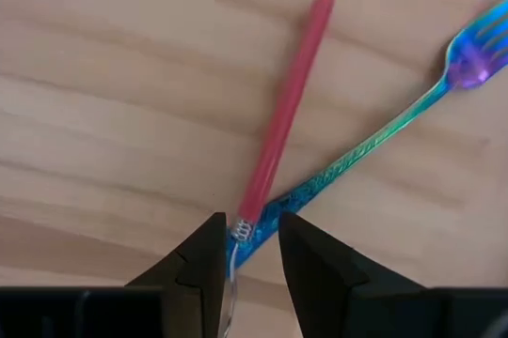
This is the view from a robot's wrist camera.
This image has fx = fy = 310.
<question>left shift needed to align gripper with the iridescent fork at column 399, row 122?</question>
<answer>No.</answer>
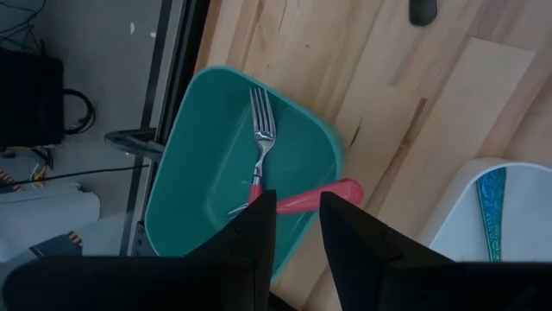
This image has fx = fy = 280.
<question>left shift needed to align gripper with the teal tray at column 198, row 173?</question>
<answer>Yes.</answer>
